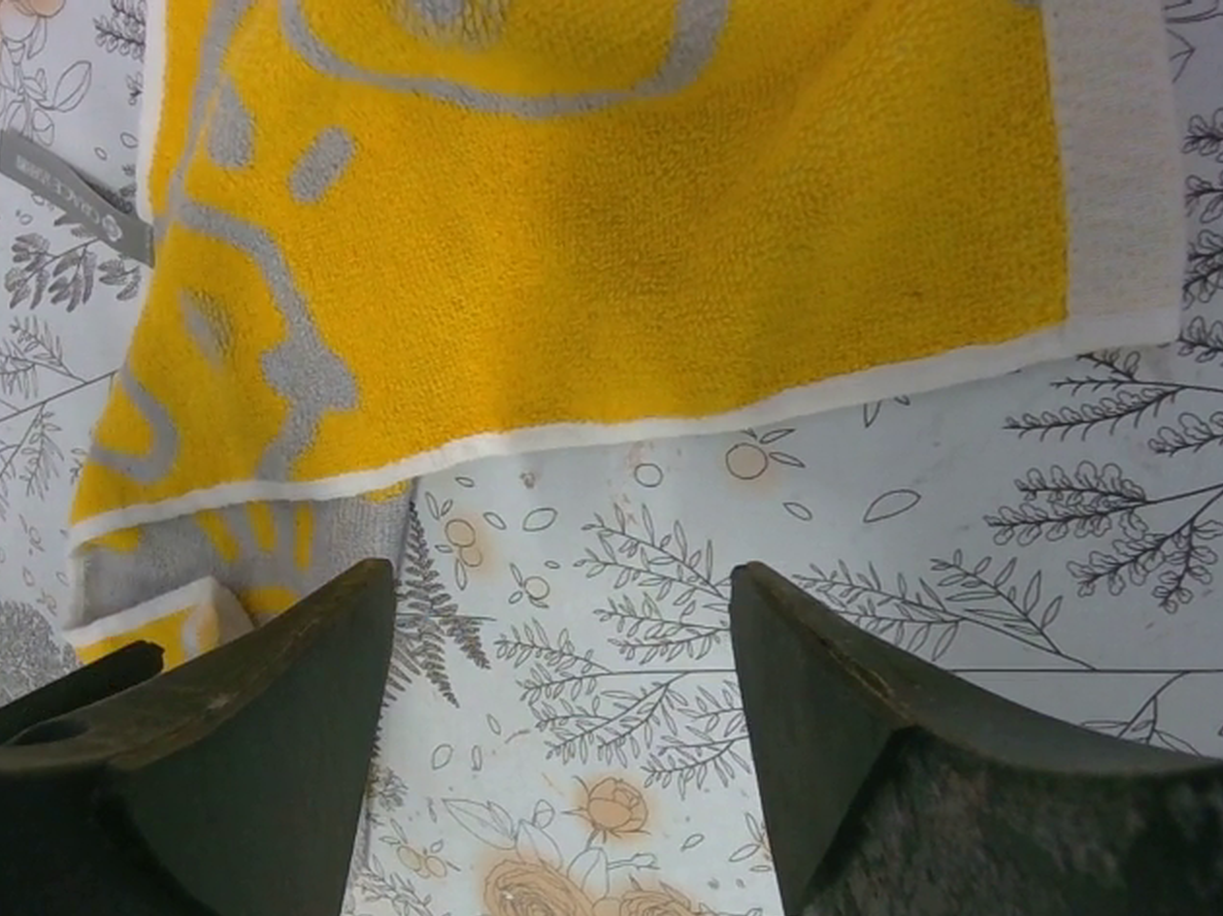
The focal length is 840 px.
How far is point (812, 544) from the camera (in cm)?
17.4
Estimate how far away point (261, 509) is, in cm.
24.3
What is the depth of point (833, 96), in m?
0.137
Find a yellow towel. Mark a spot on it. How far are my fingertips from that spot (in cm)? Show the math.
Where the fingertips would meet: at (560, 574), depth ≈ 14.9 cm
Yellow towel: at (577, 222), depth ≈ 16.7 cm
Forward = object depth - fingertip depth = 16.7 - 14.9 = 1.8 cm
Right of the fingertips ≈ 0.3 cm
Down from the fingertips ≈ -6.8 cm
Distance = √(forward² + right² + down²) = √(1.8² + 0.3² + (-6.8)²) = 7.0 cm
